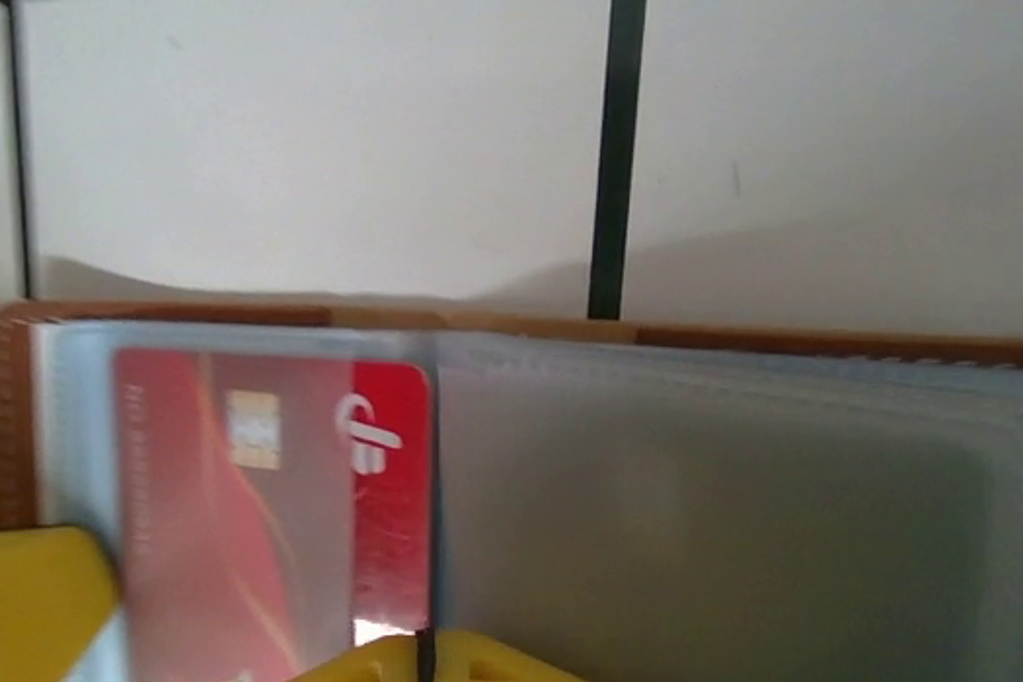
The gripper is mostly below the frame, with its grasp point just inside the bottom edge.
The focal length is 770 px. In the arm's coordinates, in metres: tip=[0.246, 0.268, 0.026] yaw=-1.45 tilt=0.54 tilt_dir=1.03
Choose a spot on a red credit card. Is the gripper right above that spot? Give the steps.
Red credit card: at (273, 523)
Going straight down, the gripper lands at: (461, 641)
Offset right in the image ≈ -0.027 m
Offset up in the image ≈ 0.014 m
Image right, in the arm's axes = (cos(yaw), sin(yaw)) = (cos(-1.45), sin(-1.45)) = (0.121, -0.993)
Image up, in the arm's axes = (-sin(yaw), cos(yaw)) = (0.993, 0.121)
Move = offset right × image right + offset up × image up = -0.027 × (0.121, -0.993) + 0.014 × (0.993, 0.121) = (0.011, 0.029) m
New position = tip + move = (0.246, 0.268) + (0.011, 0.029) = (0.257, 0.297) m
Length of the move = √(0.011² + 0.029²) = 0.031 m
Lined up (within 0.02 m)? 0.031 ≥ 0.02, so no
